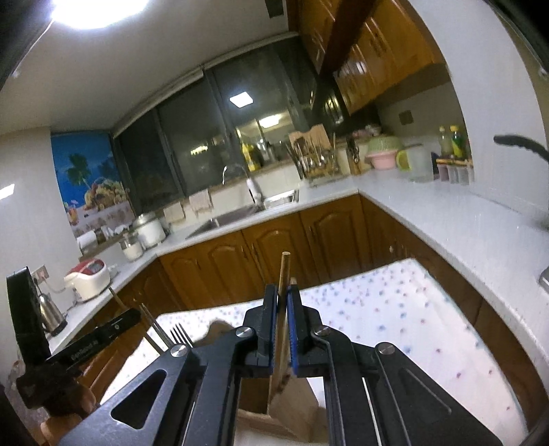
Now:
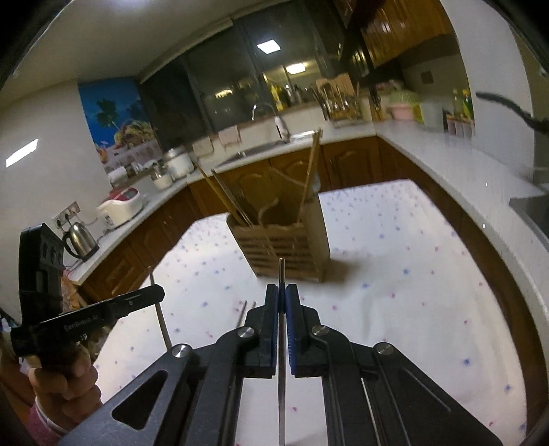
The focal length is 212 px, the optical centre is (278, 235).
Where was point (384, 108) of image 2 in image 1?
[363, 158]
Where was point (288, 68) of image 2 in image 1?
[261, 121]
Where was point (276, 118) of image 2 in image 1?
[248, 181]
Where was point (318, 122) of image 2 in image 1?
[293, 182]
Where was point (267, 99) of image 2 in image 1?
[238, 160]
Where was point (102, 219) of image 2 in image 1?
[70, 290]
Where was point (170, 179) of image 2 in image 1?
[140, 249]
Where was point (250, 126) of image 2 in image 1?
[221, 189]
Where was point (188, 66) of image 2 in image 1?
[159, 122]
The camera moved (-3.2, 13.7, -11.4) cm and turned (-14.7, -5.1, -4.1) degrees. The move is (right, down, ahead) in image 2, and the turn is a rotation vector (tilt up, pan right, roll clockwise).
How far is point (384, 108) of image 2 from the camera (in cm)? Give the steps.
Same point in image 1: (363, 158)
Lens distortion: too large to triangulate
Depth ≈ 124.6 cm
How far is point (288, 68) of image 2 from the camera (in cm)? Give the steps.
Same point in image 1: (261, 121)
Lens distortion: too large to triangulate
Depth ≈ 144.7 cm
